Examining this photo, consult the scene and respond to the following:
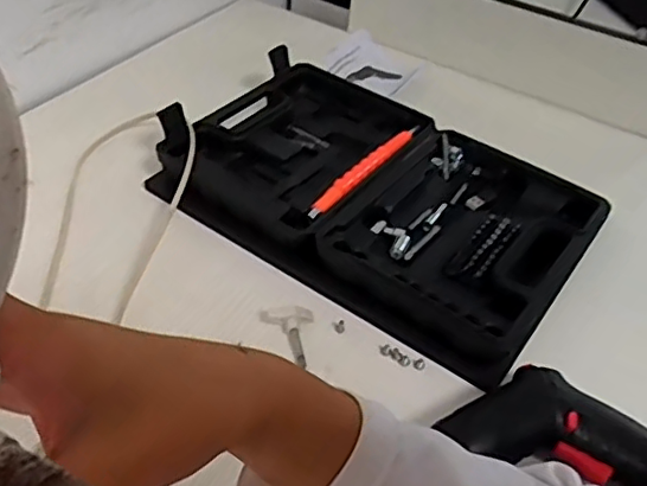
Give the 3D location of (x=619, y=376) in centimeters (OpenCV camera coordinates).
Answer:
(36.2, 16.3, 82.0)

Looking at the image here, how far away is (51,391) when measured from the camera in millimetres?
185

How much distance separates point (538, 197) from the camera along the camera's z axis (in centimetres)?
58.2

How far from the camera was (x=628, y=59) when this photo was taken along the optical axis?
0.678 m

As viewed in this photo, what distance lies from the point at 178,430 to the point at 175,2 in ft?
2.305

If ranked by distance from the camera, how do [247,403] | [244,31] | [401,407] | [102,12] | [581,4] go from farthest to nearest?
[581,4] > [244,31] > [102,12] > [401,407] > [247,403]

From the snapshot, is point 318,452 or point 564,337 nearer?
point 318,452

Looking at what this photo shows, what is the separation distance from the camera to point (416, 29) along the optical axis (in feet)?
2.589

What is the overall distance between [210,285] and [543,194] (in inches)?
11.58

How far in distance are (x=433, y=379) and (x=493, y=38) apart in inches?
16.96

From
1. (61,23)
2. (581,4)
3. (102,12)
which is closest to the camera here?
(61,23)

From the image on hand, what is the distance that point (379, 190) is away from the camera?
554 millimetres

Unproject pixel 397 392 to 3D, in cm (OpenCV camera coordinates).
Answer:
(5.2, 10.5, 47.1)

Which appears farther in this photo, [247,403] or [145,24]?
[145,24]

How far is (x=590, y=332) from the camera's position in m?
0.807

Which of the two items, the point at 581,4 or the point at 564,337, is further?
the point at 581,4

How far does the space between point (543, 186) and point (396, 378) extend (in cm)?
23.0

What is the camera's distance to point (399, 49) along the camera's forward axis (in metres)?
0.821

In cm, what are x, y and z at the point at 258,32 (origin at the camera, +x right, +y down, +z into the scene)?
(-8.3, -27.0, 85.9)

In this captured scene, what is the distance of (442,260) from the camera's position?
52.4 centimetres

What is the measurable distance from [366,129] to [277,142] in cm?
9.4

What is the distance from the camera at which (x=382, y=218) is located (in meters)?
0.546

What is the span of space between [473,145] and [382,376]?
0.252m
